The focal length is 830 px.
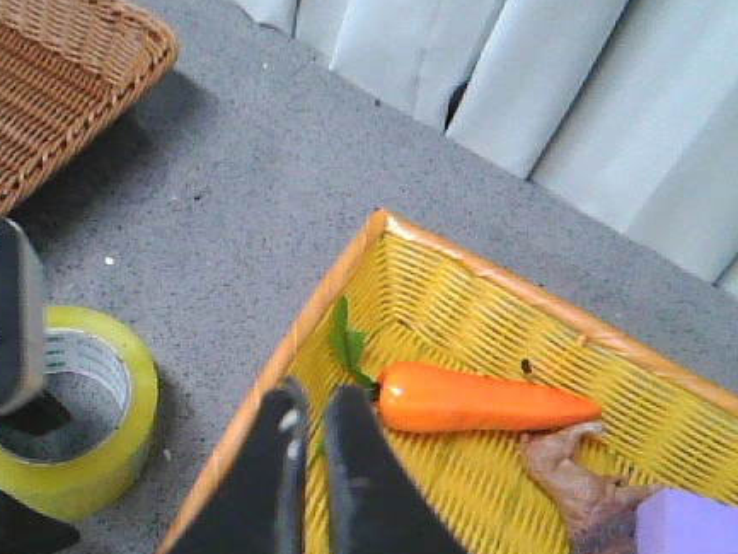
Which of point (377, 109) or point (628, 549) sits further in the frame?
point (377, 109)

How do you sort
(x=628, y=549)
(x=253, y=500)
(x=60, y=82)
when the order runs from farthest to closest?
1. (x=60, y=82)
2. (x=628, y=549)
3. (x=253, y=500)

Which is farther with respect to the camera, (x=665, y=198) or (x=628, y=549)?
(x=665, y=198)

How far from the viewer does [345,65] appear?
0.70 metres

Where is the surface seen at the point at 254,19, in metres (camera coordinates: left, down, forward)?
(0.101, -0.229, 0.725)

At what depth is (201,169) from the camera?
61.6 centimetres

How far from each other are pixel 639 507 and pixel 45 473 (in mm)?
327

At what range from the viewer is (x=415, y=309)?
0.56 m

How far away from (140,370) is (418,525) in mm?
412

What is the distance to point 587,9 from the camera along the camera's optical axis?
0.56 metres

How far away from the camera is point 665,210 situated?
64.0cm

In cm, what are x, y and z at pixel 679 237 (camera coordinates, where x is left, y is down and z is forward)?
(-23.4, -3.1, 65.4)

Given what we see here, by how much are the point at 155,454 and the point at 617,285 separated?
360 mm

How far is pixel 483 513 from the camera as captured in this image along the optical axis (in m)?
0.51

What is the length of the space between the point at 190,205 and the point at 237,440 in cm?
21.9

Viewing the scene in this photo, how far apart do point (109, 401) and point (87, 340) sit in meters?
0.04

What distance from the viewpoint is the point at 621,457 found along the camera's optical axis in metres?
0.55

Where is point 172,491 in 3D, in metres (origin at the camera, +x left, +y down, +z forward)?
(0.112, 0.122, 0.480)

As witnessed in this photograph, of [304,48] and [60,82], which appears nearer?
[60,82]

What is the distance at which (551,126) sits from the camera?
0.65 metres

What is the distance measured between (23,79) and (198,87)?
134 mm

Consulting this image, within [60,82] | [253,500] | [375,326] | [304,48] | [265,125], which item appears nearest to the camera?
[253,500]

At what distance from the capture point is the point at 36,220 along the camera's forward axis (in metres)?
0.56
